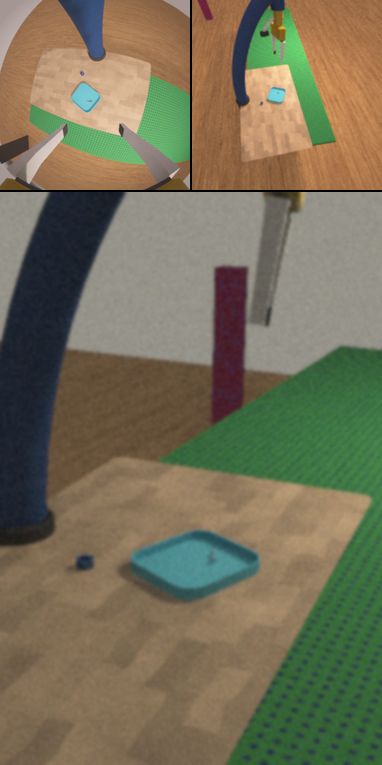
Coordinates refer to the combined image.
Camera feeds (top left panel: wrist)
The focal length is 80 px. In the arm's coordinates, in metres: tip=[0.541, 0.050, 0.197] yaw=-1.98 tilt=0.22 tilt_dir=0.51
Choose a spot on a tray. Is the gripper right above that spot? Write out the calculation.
Tray: at (84, 96)
Where the gripper would land: (102, 109)
Error right in the picture ≈ -0.085 m
Error up in the picture ≈ 0.060 m
Picture right, in the arm's axes = (cos(yaw), sin(yaw)) = (cos(-1.98), sin(-1.98)) = (-0.398, -0.917)
Picture up, in the arm's axes = (-sin(yaw), cos(yaw)) = (0.917, -0.398)
Move = error right * picture right + error up * picture up = -0.085 * (-0.398, -0.917) + 0.060 * (0.917, -0.398) = (0.089, 0.054) m
Goal = tip + move = (0.541, 0.050) + (0.089, 0.054) = (0.630, 0.104) m
Distance to move = sqrt(0.089^2 + 0.054^2) = 0.104 m
Lined up (within 0.02 m)? 0.104 >= 0.02, so no
